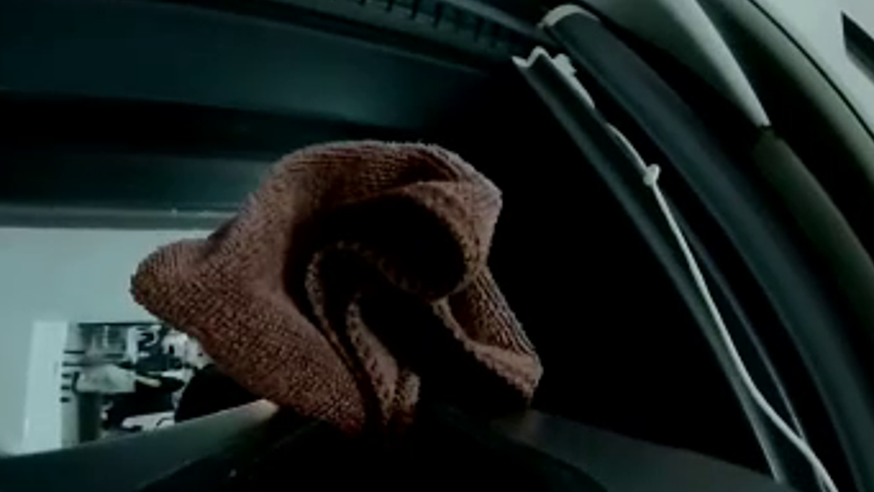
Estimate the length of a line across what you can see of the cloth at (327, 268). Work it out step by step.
Real size ≈ 7.2 cm
Edge pixels: (309, 148), (352, 432)
Apparent size = √((352 − 309)² + (432 − 148)²) = 287 px
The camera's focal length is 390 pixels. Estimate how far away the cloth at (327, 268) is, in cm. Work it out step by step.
Depth = focal length × real size / apparent size = 390 × 7.2 / 287 = 9.8 cm
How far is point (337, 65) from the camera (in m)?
0.200
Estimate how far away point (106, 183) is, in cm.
21.6
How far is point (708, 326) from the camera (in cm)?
12.4
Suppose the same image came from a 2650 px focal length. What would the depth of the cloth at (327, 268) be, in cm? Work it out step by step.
Depth = focal length × real size / apparent size = 2650 × 7.2 / 287 = 66.5 cm
